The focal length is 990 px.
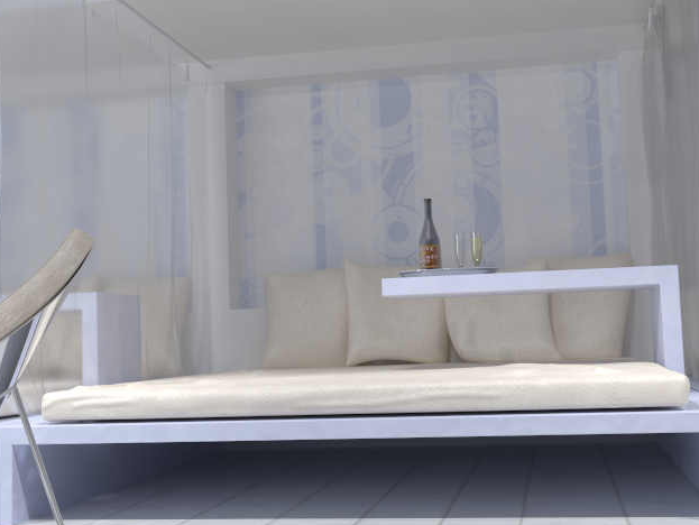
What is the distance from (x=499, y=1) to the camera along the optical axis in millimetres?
4394

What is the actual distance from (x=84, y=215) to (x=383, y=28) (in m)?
1.77

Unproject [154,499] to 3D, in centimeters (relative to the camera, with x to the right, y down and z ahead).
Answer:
(-68, 82, 348)

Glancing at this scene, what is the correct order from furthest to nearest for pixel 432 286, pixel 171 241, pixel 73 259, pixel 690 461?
pixel 171 241 → pixel 432 286 → pixel 690 461 → pixel 73 259

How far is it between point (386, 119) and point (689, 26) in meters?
2.15

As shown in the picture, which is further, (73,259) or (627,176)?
(627,176)

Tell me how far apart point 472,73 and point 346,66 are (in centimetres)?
66

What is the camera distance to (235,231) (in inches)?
206

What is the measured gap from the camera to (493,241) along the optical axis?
16.5ft

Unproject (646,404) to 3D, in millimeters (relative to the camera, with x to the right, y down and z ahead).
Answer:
(825, 394, 2741)

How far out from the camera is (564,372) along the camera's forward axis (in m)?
3.05

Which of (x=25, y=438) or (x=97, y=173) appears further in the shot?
(x=97, y=173)

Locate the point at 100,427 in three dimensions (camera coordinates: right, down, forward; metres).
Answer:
(-0.75, 0.50, 3.03)

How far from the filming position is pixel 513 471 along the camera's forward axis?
12.5ft

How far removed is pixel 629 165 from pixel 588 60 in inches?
24.3

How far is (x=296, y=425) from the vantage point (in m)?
2.91

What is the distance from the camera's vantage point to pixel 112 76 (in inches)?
158

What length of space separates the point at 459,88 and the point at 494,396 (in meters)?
2.65

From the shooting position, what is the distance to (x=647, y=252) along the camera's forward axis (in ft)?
15.4

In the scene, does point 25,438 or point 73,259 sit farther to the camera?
point 25,438

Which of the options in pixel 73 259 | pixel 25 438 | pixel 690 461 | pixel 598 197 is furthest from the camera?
pixel 598 197

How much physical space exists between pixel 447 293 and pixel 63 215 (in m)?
1.41

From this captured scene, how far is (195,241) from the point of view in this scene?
4903 mm
